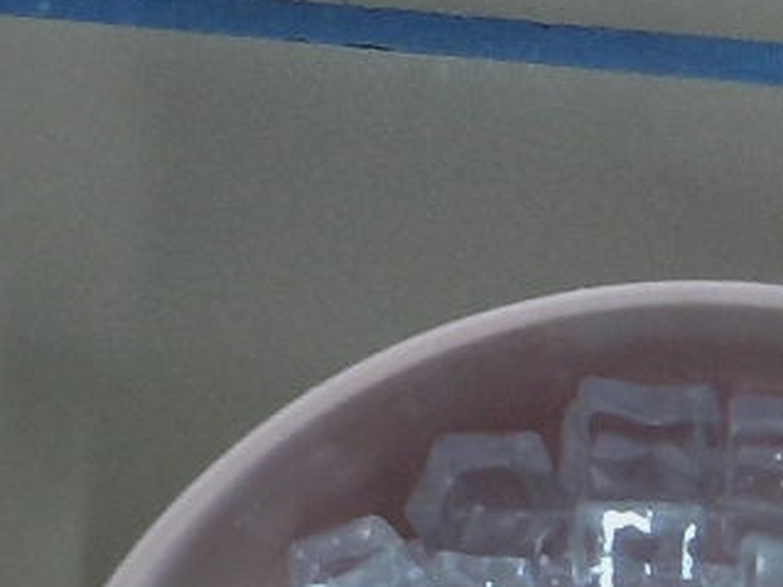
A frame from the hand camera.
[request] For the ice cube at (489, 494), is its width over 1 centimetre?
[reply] yes
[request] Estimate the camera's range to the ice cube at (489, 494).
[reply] 21.1 centimetres
